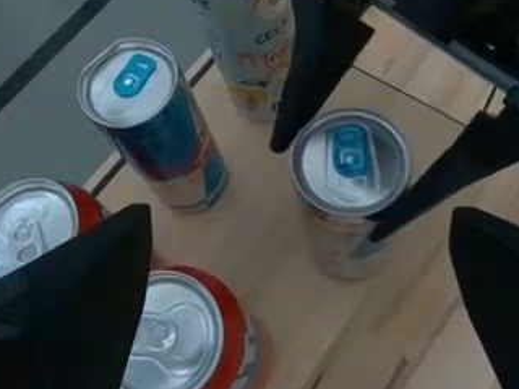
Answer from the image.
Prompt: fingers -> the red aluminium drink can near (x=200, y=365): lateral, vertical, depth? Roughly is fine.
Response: Left: 36 mm, down: 97 mm and forward: 67 mm.

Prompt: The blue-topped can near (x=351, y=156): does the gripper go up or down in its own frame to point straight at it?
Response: Down.

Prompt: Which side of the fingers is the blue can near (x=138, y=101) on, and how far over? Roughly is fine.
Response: Left: 73 mm.

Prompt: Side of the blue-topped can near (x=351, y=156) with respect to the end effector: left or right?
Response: Right.

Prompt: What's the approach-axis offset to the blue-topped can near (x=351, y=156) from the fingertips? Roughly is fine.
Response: 114 mm.

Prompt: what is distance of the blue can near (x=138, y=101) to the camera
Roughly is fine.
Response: 256 mm.

